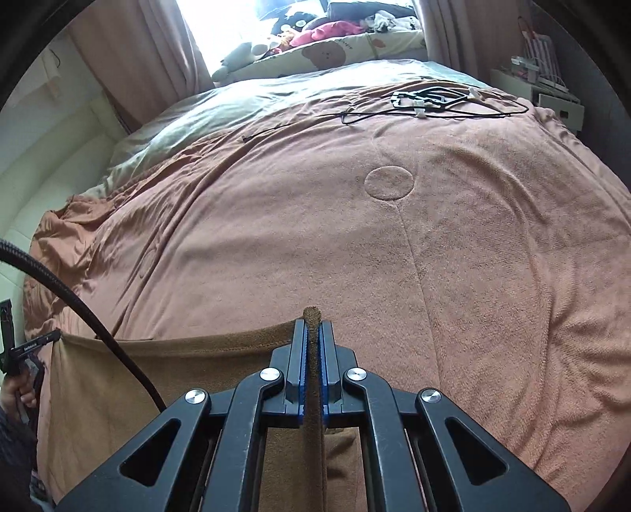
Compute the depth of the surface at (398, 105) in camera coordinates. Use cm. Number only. 37.7
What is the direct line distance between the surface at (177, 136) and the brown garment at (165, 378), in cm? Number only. 74.4
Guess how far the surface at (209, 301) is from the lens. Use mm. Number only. 243
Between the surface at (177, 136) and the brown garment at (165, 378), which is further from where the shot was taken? surface at (177, 136)
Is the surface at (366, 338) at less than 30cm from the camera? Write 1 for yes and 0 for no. 1
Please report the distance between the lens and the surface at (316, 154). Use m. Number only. 0.336
